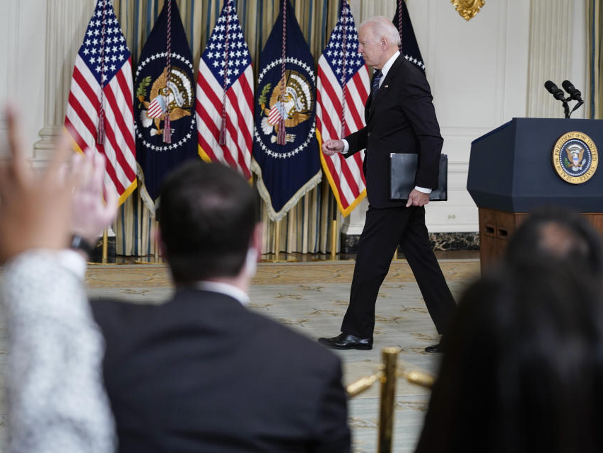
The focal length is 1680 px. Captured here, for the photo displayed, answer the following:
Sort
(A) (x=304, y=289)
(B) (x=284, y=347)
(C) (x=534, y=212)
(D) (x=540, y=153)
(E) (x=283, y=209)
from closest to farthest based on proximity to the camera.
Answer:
(B) (x=284, y=347)
(C) (x=534, y=212)
(D) (x=540, y=153)
(A) (x=304, y=289)
(E) (x=283, y=209)

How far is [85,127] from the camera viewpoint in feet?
45.9

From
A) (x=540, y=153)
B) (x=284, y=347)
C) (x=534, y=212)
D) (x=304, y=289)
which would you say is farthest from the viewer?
(x=304, y=289)

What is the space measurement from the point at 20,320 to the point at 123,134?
12743mm

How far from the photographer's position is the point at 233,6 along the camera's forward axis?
14.7 meters

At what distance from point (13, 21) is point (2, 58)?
328 mm

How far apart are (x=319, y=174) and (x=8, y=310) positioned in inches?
549

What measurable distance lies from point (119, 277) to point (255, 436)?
10.6 meters

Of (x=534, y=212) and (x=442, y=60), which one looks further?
(x=442, y=60)

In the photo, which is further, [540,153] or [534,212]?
[540,153]

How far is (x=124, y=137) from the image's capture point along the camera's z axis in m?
14.2

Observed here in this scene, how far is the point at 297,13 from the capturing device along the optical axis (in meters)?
15.7

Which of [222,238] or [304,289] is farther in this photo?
[304,289]

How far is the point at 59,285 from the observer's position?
5.17 ft

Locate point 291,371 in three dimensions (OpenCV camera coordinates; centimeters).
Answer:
(-1, 20, 230)

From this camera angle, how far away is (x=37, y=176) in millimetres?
1557

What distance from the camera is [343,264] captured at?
14.5 metres

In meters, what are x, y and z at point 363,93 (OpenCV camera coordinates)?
(0.57, -1.22, 15.38)

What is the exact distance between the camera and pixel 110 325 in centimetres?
237

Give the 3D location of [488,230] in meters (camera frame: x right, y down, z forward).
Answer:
(0.98, 0.02, 8.82)

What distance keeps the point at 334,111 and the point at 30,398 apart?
1392cm

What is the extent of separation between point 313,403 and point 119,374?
0.29 m

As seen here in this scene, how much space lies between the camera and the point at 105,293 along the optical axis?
11.7m
